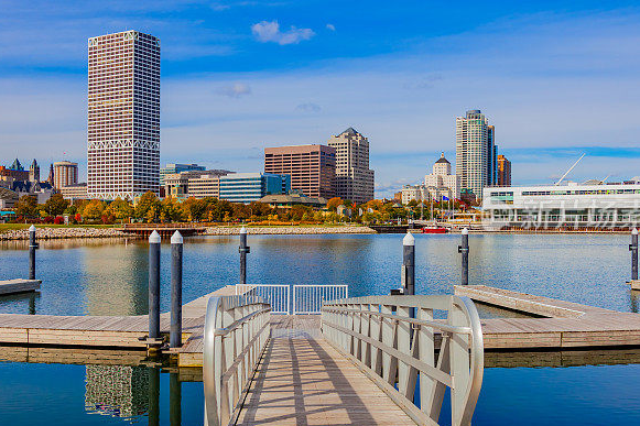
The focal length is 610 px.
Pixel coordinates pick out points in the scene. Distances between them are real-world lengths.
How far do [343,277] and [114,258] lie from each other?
27598 millimetres

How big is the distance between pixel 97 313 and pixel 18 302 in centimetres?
481

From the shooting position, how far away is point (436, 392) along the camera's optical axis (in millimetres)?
5720

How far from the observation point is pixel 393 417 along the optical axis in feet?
21.4

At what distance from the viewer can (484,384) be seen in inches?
546

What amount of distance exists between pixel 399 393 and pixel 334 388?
130 cm

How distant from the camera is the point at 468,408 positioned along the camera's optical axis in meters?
4.78

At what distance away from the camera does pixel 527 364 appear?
52.3ft

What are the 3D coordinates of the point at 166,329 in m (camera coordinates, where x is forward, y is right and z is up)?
(16.58, -4.26, -3.25)

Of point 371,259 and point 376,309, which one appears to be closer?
point 376,309

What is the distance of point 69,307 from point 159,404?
16667 mm

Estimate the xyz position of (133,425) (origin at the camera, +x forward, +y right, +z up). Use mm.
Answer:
(10962, -3434, -3925)

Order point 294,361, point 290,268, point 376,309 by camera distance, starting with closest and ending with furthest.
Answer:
1. point 376,309
2. point 294,361
3. point 290,268

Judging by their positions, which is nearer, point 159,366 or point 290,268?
point 159,366

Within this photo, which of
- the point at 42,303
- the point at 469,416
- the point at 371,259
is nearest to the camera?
the point at 469,416

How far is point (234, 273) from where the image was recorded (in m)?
46.2

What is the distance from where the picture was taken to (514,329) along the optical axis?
17238mm

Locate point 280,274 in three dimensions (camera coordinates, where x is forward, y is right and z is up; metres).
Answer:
(47.64, -3.16, -4.89)

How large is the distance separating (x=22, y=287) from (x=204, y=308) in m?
14.3

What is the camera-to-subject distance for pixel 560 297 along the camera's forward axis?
3239 cm

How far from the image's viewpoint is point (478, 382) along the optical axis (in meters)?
4.58

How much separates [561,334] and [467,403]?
530 inches

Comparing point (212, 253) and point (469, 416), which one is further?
point (212, 253)
